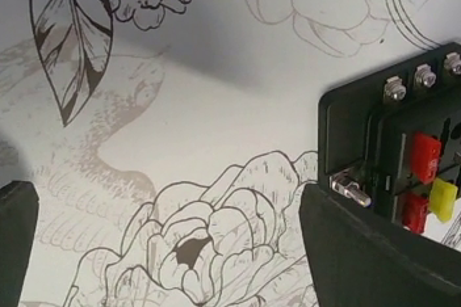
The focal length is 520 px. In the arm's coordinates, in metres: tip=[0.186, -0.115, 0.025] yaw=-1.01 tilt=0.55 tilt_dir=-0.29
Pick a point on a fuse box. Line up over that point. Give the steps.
Fuse box: pixel (394, 125)
Where the gripper would land: (122, 153)
Offset right in the image ≈ 0.105 m
Offset up in the image ≈ -0.007 m (measured in the arm's xy plane; from this camera angle, the point appears above the landing spot)
Image right, in the arm's axes = (cos(yaw), sin(yaw)) = (cos(-1.01), sin(-1.01)) = (0.532, -0.847)
Image up, in the arm's axes = (-sin(yaw), cos(yaw)) = (0.847, 0.532)
Move = offset right × image right + offset up × image up = 0.105 × (0.532, -0.847) + (-0.007) × (0.847, 0.532) = (0.050, -0.093) m
Goal = tip + move = (0.186, -0.115) + (0.050, -0.093) = (0.236, -0.208) m
Distance to move = √(0.050² + (-0.093)²) = 0.106 m
Lined up before the move (within 0.02 m)? 0.106 ≥ 0.02, so no
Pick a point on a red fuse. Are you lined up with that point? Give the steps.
Red fuse: pixel (426, 151)
Where the gripper would land: (122, 153)
Offset right in the image ≈ 0.112 m
Offset up in the image ≈ -0.015 m
Image right, in the arm's axes = (cos(yaw), sin(yaw)) = (cos(-1.01), sin(-1.01)) = (0.532, -0.847)
Image up, in the arm's axes = (-sin(yaw), cos(yaw)) = (0.847, 0.532)
Move = offset right × image right + offset up × image up = 0.112 × (0.532, -0.847) + (-0.015) × (0.847, 0.532) = (0.047, -0.103) m
Goal = tip + move = (0.186, -0.115) + (0.047, -0.103) = (0.233, -0.218) m
Distance to move = √(0.047² + (-0.103)²) = 0.113 m
Lined up (within 0.02 m)? 0.113 ≥ 0.02, so no
